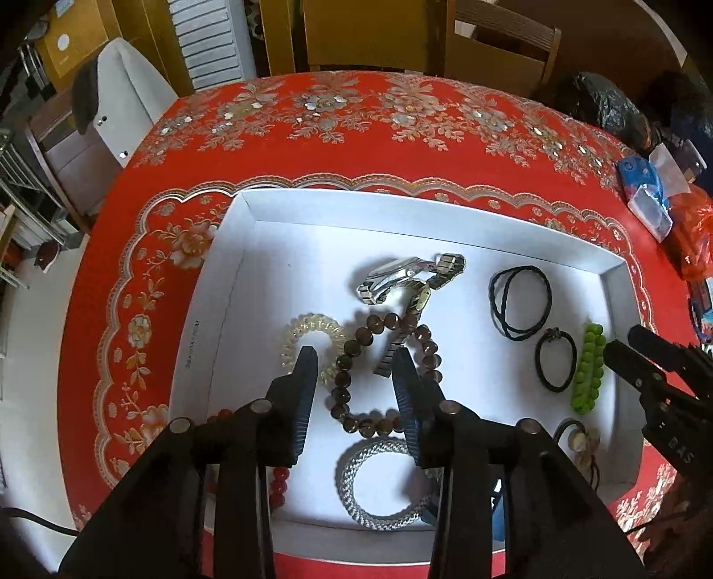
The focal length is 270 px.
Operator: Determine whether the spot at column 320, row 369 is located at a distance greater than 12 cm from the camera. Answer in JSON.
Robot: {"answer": true}
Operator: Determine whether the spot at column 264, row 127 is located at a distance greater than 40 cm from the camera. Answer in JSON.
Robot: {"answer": false}
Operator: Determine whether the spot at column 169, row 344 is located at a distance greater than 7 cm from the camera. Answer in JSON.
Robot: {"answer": true}
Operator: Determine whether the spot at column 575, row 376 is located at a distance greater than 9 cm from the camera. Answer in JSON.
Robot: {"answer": true}
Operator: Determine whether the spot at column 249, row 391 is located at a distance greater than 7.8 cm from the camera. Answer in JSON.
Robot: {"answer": true}
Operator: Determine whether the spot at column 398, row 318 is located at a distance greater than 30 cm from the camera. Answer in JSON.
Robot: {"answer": false}
